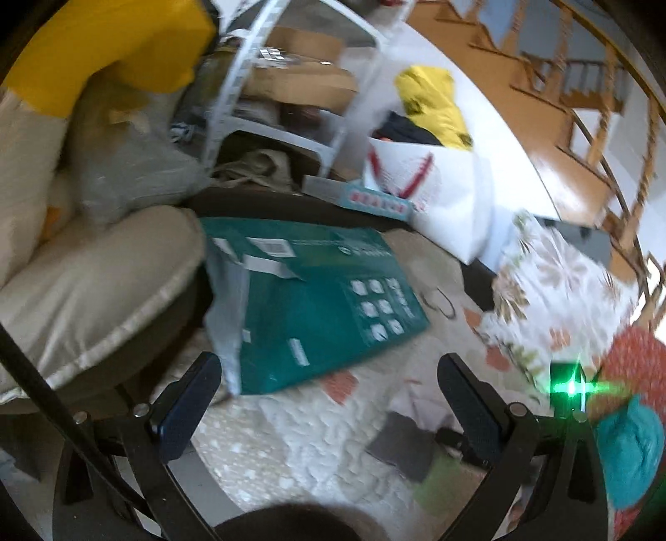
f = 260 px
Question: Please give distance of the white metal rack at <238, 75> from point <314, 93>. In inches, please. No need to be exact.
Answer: about 8 in

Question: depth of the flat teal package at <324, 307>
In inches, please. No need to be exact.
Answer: about 12 in

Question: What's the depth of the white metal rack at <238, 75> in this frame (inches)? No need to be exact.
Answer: about 17 in

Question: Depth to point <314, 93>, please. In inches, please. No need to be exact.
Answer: about 21 in

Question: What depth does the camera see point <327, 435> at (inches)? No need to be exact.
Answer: about 9 in

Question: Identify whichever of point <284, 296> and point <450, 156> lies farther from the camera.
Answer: point <450, 156>

